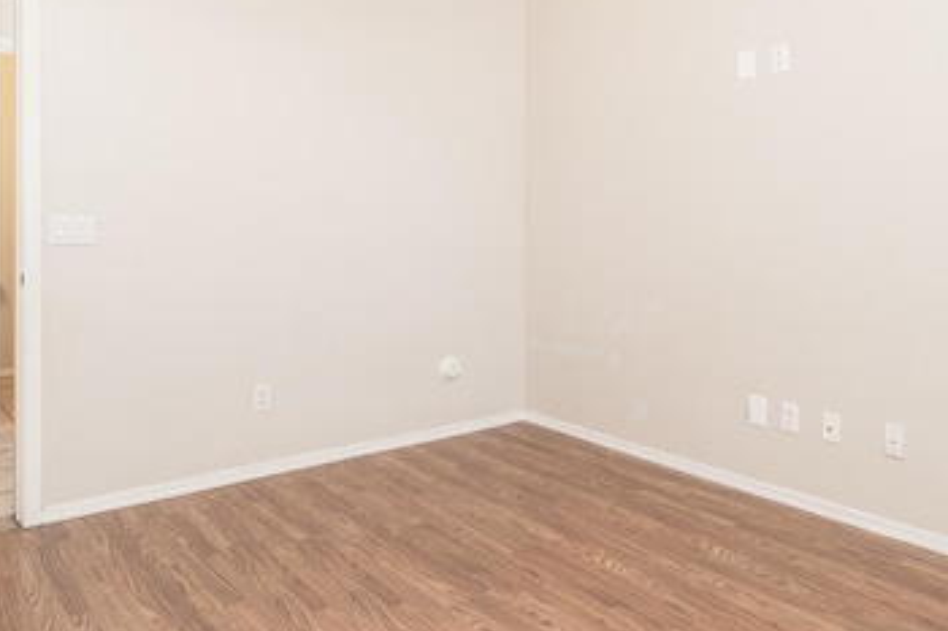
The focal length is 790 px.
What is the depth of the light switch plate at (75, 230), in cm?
302.9
